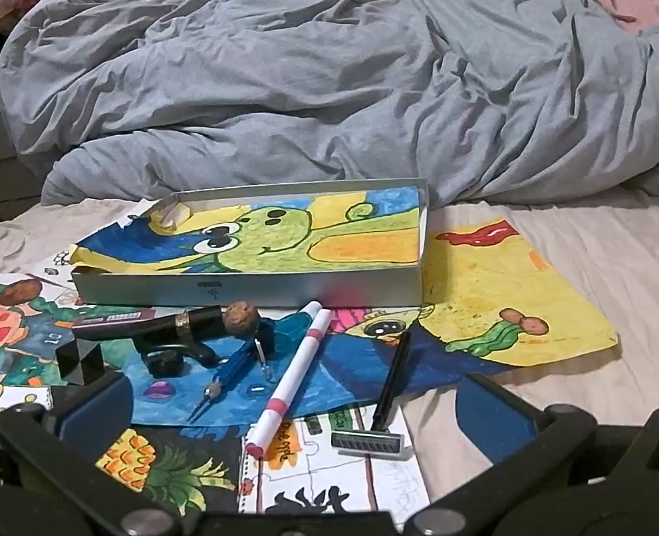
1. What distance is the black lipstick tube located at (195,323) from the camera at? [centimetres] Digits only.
39.2
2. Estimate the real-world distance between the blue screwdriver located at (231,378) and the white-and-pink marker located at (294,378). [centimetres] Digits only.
5.3
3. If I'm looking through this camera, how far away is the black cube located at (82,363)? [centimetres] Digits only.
35.3
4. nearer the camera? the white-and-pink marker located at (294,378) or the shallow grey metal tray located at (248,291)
white-and-pink marker
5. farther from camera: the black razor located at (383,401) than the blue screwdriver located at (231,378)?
no
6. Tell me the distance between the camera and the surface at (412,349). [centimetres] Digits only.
34.3
